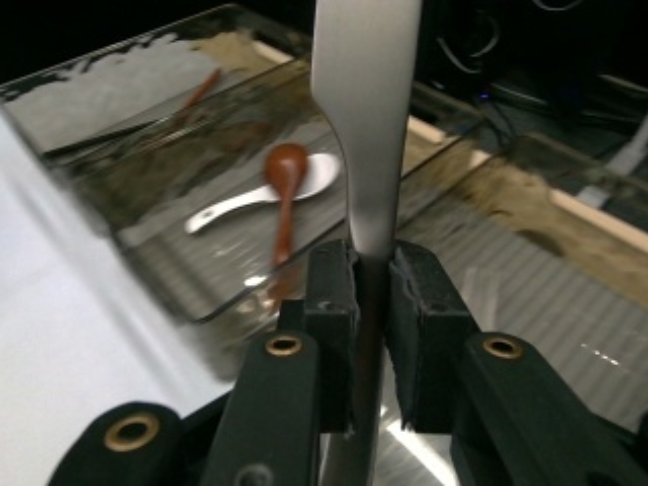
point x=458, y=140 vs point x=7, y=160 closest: point x=458, y=140
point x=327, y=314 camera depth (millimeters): 70
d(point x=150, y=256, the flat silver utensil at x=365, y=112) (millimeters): 305
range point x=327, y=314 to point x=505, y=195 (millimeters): 316
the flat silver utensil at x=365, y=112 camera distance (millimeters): 81
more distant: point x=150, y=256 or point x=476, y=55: point x=476, y=55
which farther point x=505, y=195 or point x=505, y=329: point x=505, y=195
